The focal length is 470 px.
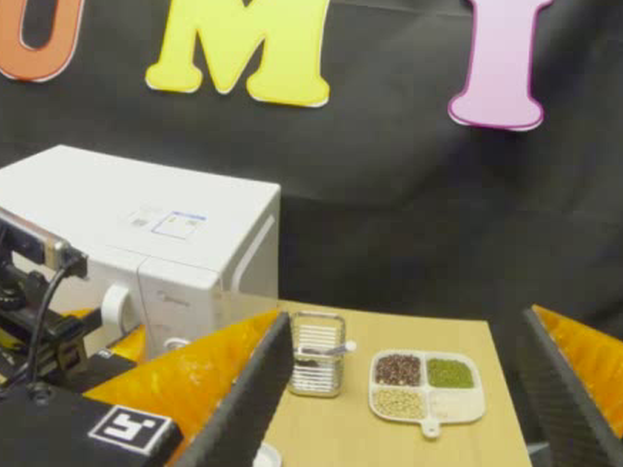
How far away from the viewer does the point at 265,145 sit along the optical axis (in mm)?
834

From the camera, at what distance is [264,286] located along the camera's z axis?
2.296 ft

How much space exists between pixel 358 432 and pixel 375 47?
686 mm

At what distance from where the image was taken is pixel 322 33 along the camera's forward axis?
0.738 m

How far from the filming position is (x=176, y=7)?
0.743m

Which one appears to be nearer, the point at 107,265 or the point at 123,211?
the point at 107,265

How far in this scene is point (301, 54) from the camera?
0.761m

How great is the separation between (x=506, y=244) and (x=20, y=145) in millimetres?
1010

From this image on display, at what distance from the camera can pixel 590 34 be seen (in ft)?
2.056

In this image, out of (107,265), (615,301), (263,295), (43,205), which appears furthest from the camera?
(615,301)

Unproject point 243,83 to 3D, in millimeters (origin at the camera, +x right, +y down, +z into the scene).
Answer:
(-133, -305, 796)

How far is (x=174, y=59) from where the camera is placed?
30.89 inches

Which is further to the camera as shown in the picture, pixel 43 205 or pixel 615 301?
pixel 615 301

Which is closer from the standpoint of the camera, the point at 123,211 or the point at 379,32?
the point at 123,211

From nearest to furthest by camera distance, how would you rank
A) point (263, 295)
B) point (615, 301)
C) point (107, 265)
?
point (107, 265) < point (263, 295) < point (615, 301)

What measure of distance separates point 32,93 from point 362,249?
0.760 m

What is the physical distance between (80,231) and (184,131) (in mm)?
412

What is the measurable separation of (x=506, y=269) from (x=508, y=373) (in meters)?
0.323

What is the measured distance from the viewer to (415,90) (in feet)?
2.436

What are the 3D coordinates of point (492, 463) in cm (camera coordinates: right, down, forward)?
(19.9, 34.0, 47.4)

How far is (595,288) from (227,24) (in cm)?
94.0

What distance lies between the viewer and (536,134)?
724 mm

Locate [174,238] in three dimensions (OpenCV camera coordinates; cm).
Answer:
(-15.8, 1.2, 51.6)
